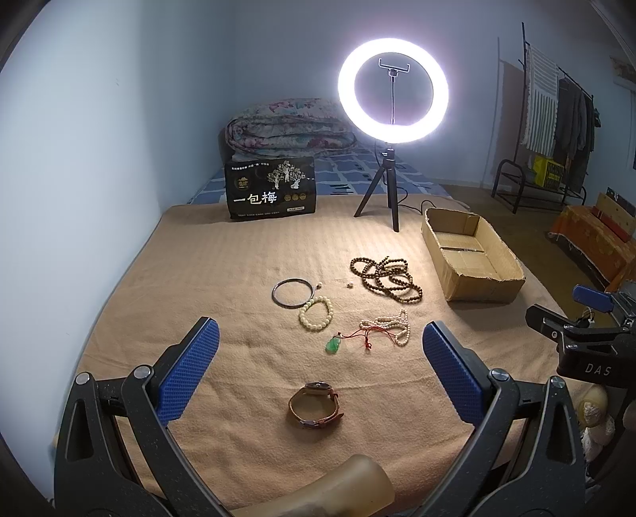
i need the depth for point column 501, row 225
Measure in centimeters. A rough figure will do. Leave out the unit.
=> 132
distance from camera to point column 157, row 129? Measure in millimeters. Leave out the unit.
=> 550
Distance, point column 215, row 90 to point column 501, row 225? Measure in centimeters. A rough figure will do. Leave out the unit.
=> 192
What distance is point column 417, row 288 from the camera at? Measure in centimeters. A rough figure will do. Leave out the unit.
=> 41
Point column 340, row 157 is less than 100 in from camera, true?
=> yes
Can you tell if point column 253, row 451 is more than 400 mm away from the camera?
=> no
